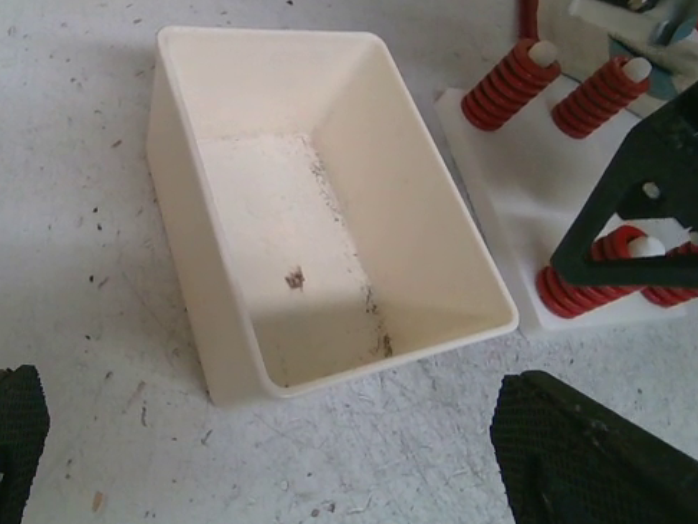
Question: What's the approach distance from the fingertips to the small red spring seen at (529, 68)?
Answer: About 242mm.

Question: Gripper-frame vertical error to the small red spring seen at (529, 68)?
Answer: I'd say 8mm up.

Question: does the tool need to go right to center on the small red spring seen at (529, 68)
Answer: Yep.

